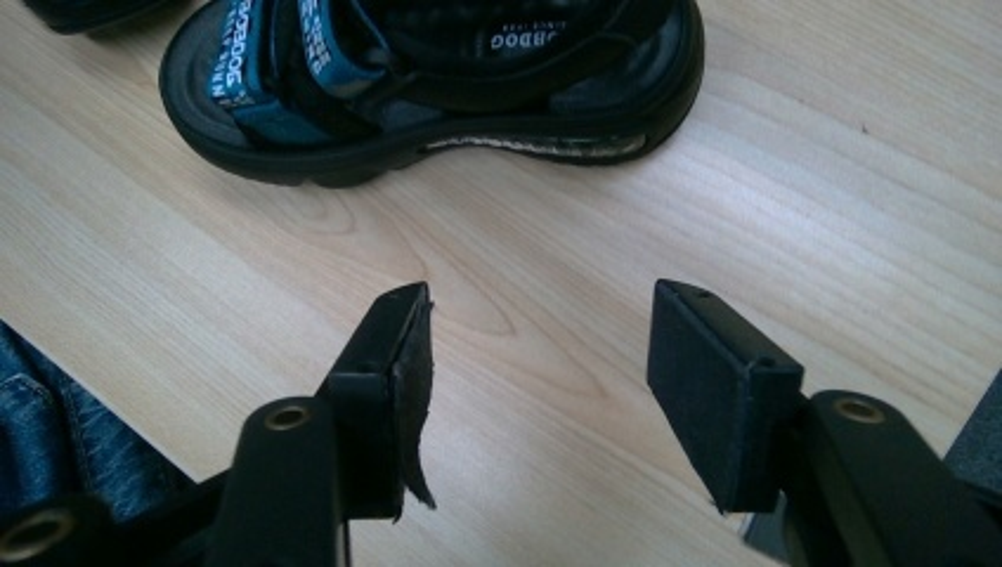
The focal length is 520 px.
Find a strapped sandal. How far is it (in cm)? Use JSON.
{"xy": [405, 74], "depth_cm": 13.0}
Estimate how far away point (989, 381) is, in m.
0.168
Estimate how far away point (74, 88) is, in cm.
23.1
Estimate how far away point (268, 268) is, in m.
0.208
